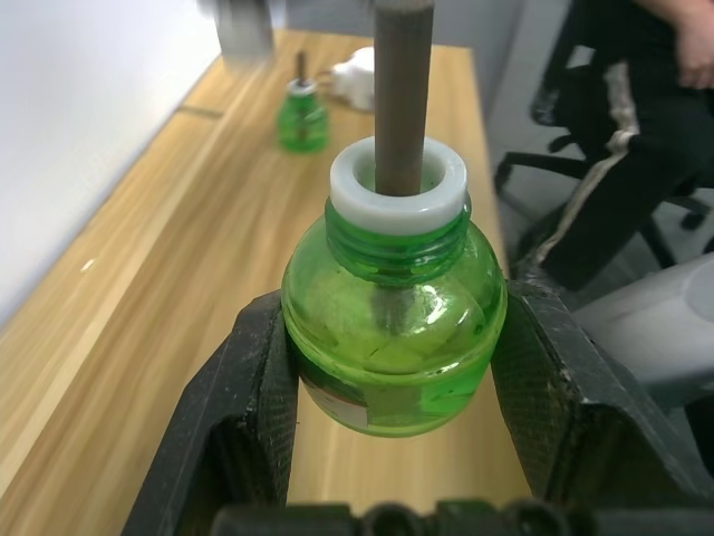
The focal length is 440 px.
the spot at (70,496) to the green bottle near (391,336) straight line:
0.206 m
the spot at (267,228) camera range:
0.317 m
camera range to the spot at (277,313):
0.079 m
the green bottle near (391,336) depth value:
0.070 m
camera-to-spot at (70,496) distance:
0.195 m
